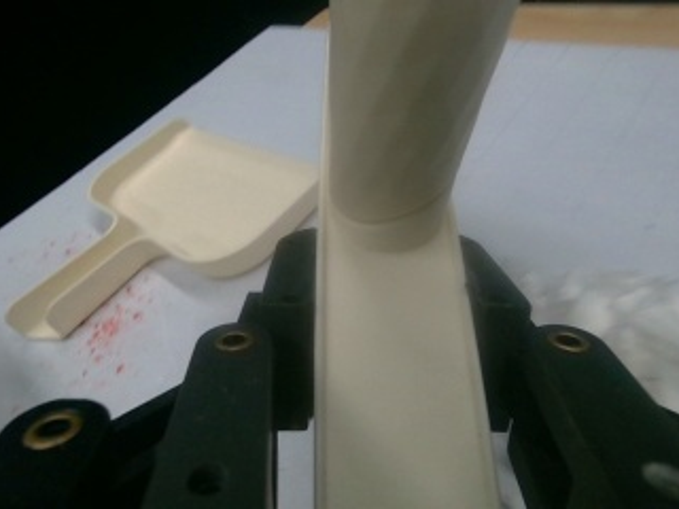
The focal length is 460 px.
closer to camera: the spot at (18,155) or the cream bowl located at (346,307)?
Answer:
I don't see the cream bowl anywhere in the frame.
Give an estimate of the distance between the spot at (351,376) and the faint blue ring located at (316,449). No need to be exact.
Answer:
I can't find the faint blue ring in this picture.
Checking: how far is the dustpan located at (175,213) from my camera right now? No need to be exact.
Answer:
About 31 centimetres from the camera.
